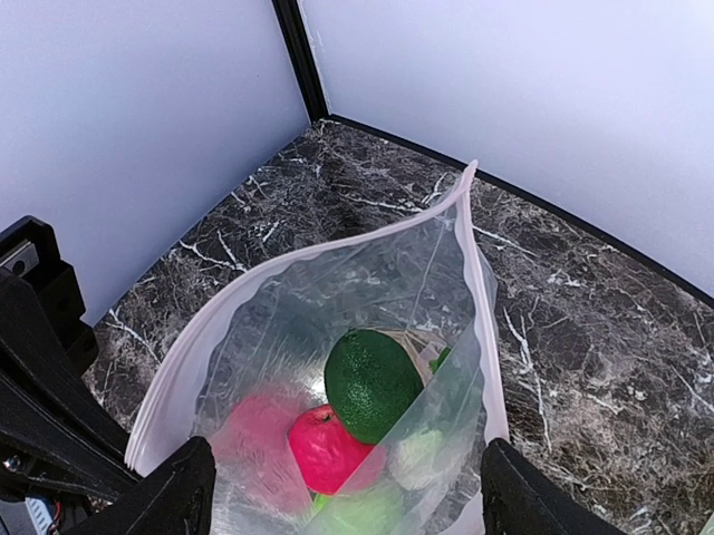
(1) camera to pixel (531, 367) distance pls
Round it. Answer in a sentence.
Solution: The depth is 0.37 m.
(2) From the camera, how far is pixel (581, 445)? Round it. Tell me briefly.
Solution: Looks like 0.31 m.
(3) Determine whether pixel (320, 76) is positioned at a distance of less than 0.33 m from the camera. Reply YES or NO.
Solution: NO.
(4) depth check: pixel (98, 494) beyond pixel (64, 46)? Reply YES or NO.
Solution: NO.
(5) Depth to pixel (117, 315), please. Round it. Answer in a sentence.
Solution: It's 0.52 m away.
(6) What depth would a depth sensor at the camera report for pixel (500, 159)? Round it. Tell me briefly.
Solution: 0.51 m, roughly.
(7) Pixel (320, 76) is how far from pixel (500, 159)? Round it. Tell me briefly.
Solution: approx 0.36 m
